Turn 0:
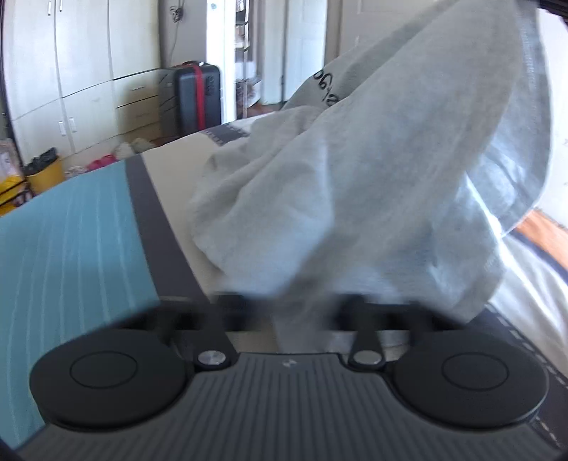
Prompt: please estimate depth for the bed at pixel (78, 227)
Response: Approximately 25.1 cm.

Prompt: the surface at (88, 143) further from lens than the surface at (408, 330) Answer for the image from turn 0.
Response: Yep.

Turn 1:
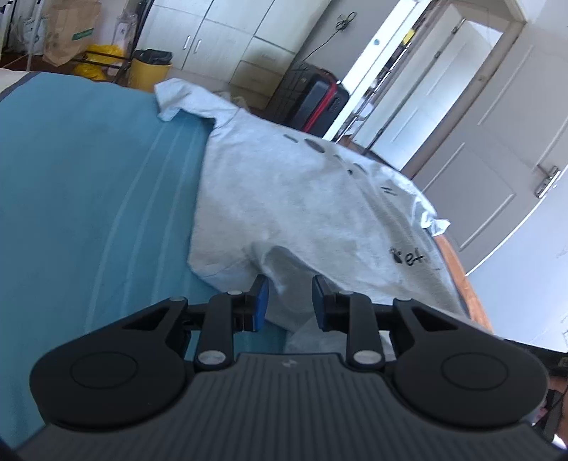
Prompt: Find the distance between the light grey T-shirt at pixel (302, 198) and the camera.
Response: Approximately 35.6 cm.

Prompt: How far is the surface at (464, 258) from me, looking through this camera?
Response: Approximately 132.7 cm.

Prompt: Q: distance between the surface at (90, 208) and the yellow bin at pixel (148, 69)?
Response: Approximately 122.3 cm.

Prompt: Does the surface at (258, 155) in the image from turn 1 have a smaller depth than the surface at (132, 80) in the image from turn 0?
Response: Yep.

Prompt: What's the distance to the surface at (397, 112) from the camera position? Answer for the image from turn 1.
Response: Approximately 240.1 cm.

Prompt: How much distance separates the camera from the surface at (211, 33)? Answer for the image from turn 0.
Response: Approximately 94.6 cm.

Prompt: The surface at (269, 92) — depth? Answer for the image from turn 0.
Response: Approximately 232.7 cm.

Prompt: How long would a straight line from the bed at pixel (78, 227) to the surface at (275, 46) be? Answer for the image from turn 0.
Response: Approximately 258.4 cm.

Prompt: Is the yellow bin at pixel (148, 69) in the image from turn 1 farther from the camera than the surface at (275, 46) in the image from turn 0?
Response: Nope.

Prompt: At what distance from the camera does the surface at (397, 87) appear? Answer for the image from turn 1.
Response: Approximately 224.9 cm.

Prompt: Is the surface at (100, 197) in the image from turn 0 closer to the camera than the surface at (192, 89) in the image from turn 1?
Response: Yep.

